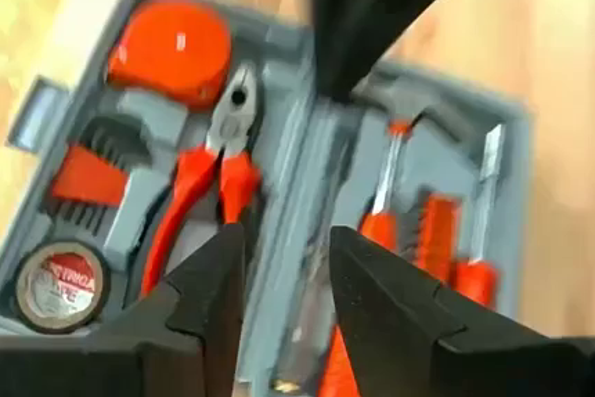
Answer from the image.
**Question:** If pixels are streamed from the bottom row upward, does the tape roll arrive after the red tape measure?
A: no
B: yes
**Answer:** A

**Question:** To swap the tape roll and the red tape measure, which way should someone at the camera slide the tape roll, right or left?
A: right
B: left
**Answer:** A

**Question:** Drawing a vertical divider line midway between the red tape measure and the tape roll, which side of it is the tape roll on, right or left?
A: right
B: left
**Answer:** B

